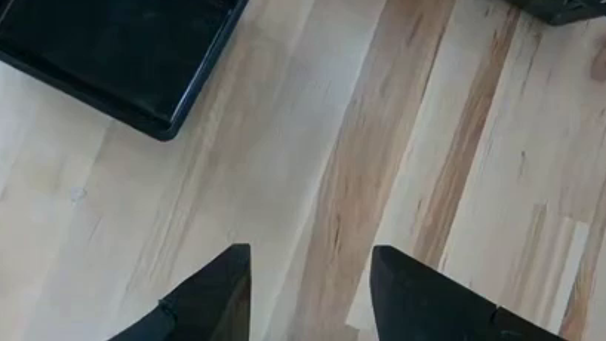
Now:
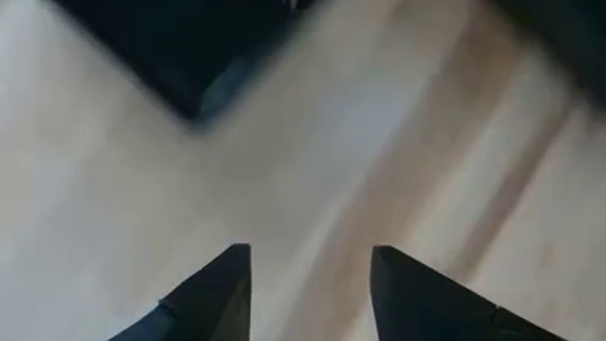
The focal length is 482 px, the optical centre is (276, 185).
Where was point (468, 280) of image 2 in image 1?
[455, 209]
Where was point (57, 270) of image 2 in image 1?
[85, 294]
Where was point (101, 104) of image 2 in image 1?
[83, 138]
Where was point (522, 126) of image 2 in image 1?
[470, 54]
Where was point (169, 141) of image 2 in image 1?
[152, 154]
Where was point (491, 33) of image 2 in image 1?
out of view
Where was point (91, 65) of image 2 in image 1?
[65, 106]
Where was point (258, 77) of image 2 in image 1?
[216, 76]
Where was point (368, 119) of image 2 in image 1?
[325, 86]
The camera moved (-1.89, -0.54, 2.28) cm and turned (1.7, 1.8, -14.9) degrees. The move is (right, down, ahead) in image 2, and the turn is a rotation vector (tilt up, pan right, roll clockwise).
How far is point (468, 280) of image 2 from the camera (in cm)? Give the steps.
Same point in image 1: (455, 209)
Lens distortion: small
Without the rotation = (455, 209) rotated by (-1.7, -1.8, 14.9) degrees = (425, 266)
Disparity in x = 425 - 468 = -43 px
Pixels from centre = 425 - 276 = 149 px
Depth = (focal length * move right - pixels from centre * move ahead) / disparity = (482 * (-1.89) - 149 * 2.28) / (-43) = (-910.98 - 339.72) / (-43) = -1250.7 / (-43) = 29.1 cm
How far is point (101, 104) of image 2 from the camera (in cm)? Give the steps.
Same point in image 1: (83, 138)
Lens distortion: small
Without the rotation = (83, 138) rotated by (-1.7, -1.8, 14.9) degrees = (83, 101)
Disparity in x = 83 - 101 = -18 px
Pixels from centre = 83 - 276 = -193 px
Depth = (focal length * move right - pixels from centre * move ahead) / disparity = (482 * (-1.89) - (-193) * 2.28) / (-18) = (-910.98 - (-440.04)) / (-18) = -470.94 / (-18) = 26.2 cm
